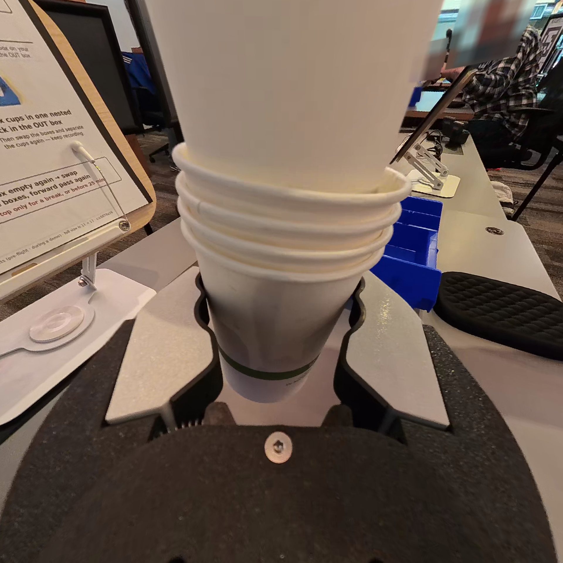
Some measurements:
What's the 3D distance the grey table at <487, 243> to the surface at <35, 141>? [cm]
It's about 73.2 centimetres.

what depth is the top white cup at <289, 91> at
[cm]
I'd estimate 4.8 centimetres.

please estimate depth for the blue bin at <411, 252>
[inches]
The depth is 18.8 inches.

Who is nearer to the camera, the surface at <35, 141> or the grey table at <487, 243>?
The surface at <35, 141> is nearer the lens.

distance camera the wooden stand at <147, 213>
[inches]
Approximately 12.6 inches.

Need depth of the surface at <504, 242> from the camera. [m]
Close to 0.506 metres.

